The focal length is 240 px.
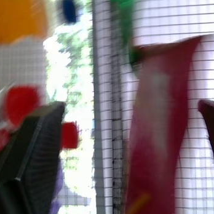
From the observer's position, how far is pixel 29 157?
0.066 metres

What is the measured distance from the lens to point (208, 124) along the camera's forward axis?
0.097 metres

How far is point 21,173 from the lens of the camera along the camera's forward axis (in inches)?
2.41

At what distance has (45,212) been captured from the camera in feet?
0.246

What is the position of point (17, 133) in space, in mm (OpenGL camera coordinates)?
(-27, -8, -73)

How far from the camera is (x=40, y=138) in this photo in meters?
0.073

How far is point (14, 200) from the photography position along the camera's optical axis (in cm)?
6.2

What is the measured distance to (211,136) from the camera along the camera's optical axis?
97 millimetres

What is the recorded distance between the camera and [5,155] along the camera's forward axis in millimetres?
66

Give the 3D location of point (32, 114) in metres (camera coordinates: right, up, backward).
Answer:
(-0.026, -0.003, -0.084)

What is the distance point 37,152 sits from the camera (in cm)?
7.0
